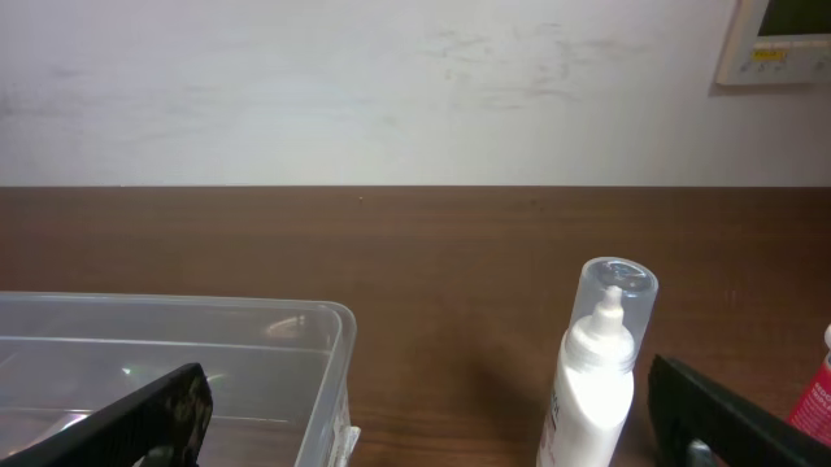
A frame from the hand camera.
1. Do I correct left or right to get aligned with the pink label located at (809, 417)?
[A] left [B] right
[B] right
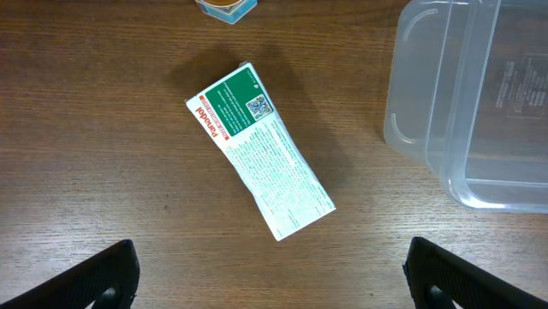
2. Do I correct left or right to get aligned with the green label?
[A] left [B] right
[A] left
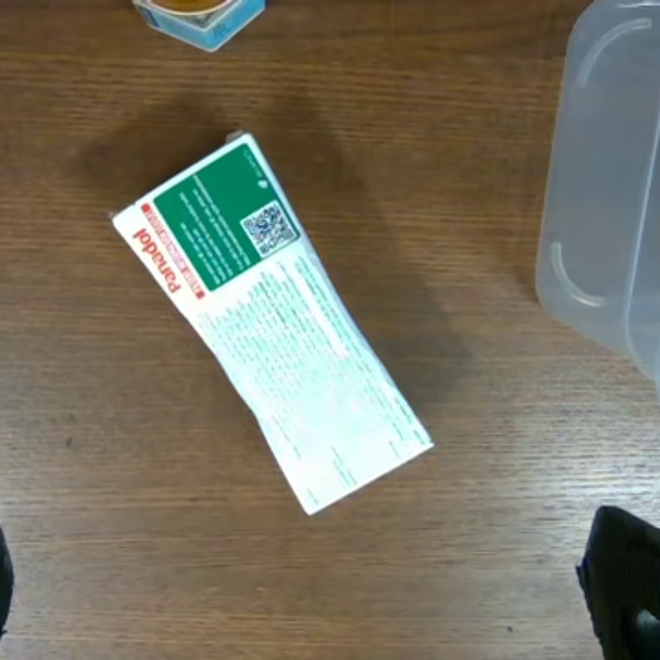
3. Do I correct left or right to get aligned with the green label?
[A] right [B] left
[B] left
